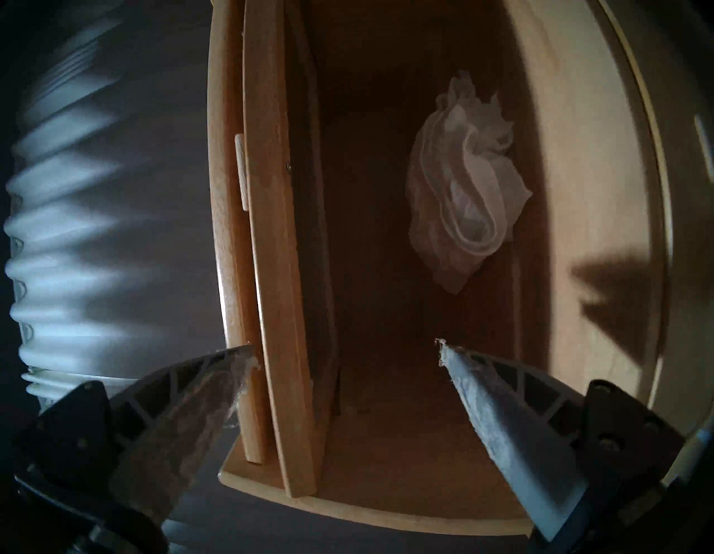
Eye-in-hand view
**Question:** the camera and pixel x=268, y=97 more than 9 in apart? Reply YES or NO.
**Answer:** NO

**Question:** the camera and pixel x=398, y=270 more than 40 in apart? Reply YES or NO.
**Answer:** NO

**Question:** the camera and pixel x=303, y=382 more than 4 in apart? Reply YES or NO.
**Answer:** YES

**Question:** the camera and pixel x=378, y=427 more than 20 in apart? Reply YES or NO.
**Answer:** NO

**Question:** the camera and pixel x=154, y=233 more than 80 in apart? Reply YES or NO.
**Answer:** NO

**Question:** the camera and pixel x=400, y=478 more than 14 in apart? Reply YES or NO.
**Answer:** NO

